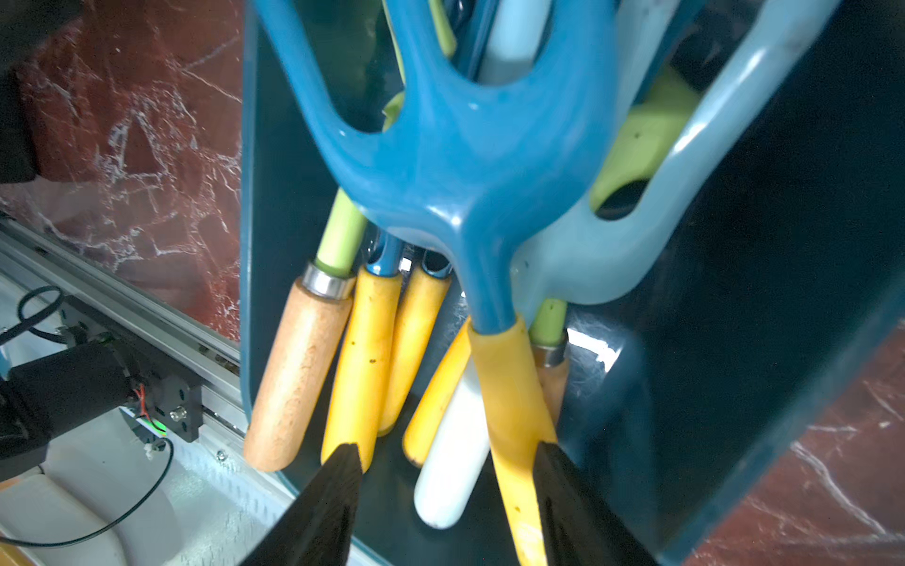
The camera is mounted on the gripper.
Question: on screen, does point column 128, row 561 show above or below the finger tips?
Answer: below

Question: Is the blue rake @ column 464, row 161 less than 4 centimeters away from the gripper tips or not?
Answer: no

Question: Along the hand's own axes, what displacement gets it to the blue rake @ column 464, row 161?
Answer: 0.4 centimeters to the right, 7.8 centimeters up, 1.2 centimeters forward

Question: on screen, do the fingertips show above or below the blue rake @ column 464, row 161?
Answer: below

